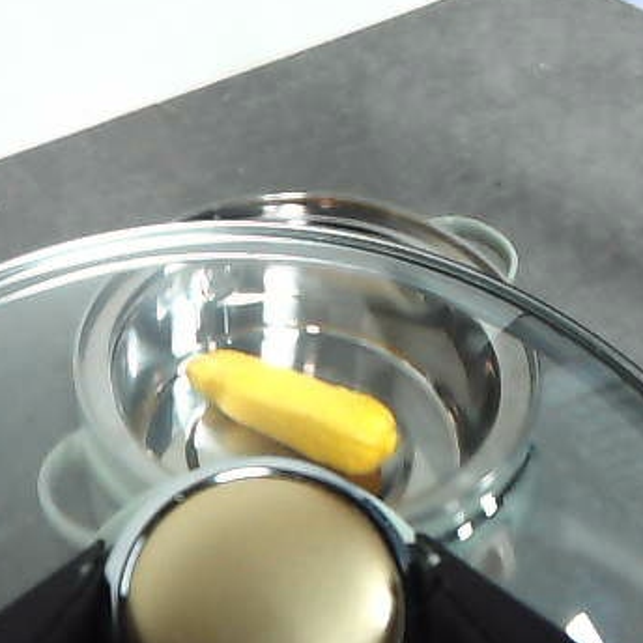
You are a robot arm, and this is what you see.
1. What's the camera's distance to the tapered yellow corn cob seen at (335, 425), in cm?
approximately 45.1 cm
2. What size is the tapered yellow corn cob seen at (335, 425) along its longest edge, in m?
approximately 0.127 m
